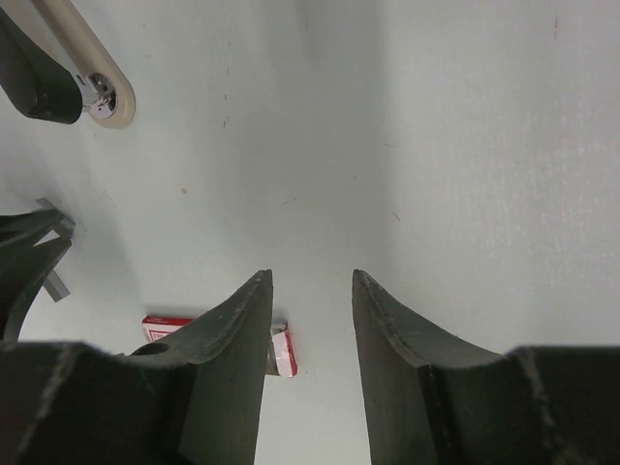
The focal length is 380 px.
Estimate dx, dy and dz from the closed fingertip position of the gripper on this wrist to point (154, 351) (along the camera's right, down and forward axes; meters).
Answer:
(-0.029, 0.005, -0.077)

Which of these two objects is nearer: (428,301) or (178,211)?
(428,301)

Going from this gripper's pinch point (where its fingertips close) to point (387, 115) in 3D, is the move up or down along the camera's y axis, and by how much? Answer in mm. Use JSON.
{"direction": "up", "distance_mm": 81}

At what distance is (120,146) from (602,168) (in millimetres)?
290

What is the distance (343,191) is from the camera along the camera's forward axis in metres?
0.225

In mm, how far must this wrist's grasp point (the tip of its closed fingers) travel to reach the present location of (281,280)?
113

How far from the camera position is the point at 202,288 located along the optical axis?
0.283 meters

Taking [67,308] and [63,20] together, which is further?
[67,308]

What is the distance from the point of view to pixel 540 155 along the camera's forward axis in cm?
18.7

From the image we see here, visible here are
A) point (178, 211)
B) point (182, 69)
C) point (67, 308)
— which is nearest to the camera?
point (182, 69)

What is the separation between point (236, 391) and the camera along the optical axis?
0.082m

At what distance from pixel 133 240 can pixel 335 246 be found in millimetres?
162

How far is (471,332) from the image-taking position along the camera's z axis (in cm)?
22.8

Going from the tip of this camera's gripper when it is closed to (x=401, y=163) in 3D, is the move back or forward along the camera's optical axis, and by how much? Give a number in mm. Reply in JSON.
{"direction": "forward", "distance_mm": 60}

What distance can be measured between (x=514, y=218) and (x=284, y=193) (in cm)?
13.2

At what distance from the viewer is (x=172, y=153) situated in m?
0.254

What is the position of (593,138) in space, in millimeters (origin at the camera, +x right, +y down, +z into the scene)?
(133, -46, 178)

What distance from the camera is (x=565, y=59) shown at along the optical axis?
0.172 m

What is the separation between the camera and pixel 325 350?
0.874ft

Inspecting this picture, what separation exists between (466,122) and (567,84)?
46 mm

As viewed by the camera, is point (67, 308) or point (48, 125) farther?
point (67, 308)

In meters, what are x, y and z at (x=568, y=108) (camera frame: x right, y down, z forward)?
(0.120, -0.060, 0.177)

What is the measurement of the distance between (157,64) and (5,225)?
148 millimetres

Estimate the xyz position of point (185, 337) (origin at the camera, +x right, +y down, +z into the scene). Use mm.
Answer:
(-28, 22, 82)

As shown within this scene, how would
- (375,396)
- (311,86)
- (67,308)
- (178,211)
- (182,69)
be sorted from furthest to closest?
(67,308) > (178,211) > (182,69) > (311,86) > (375,396)

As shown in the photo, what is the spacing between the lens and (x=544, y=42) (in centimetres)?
17.2

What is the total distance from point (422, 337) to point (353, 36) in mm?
171
